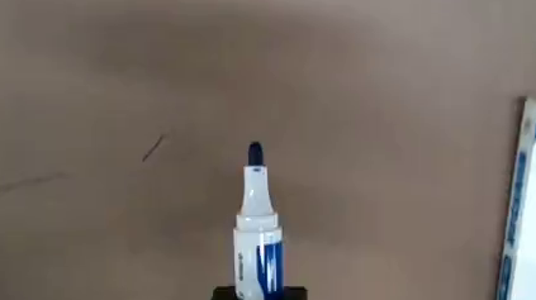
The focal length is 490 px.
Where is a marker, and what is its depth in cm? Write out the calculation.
Location: (259, 234)
Endpoints: (236, 289), (281, 289)
Span in the image = 281 - 236 = 45 px
Real span: about 1.3 cm
Distance from the camera = focal length * real span / span in the image = 490 * 1.3 / 45 = 14.2 cm
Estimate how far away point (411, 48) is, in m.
0.227
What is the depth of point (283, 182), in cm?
24.4
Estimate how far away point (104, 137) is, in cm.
24.3
